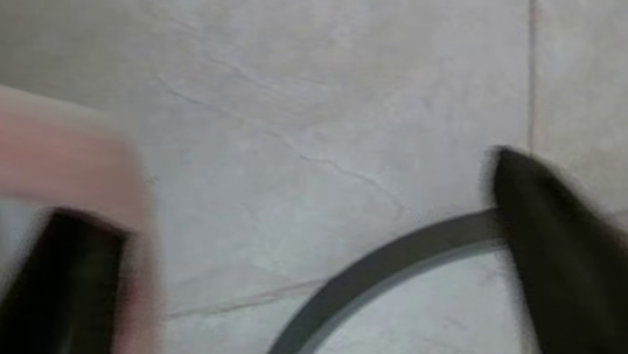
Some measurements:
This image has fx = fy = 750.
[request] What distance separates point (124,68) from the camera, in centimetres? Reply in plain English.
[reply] The camera's distance to point (124,68) comes out to 28.9 cm.
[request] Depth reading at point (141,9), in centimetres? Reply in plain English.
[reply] The range from the camera to point (141,9) is 28.0 cm.
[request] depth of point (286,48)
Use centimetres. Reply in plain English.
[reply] Point (286,48) is at a depth of 30.0 cm.
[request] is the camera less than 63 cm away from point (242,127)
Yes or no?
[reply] yes
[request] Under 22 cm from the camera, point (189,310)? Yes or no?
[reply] no
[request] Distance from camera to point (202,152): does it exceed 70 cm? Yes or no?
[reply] no
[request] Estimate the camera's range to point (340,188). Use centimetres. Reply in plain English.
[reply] Point (340,188) lies at roughly 33.8 cm from the camera.
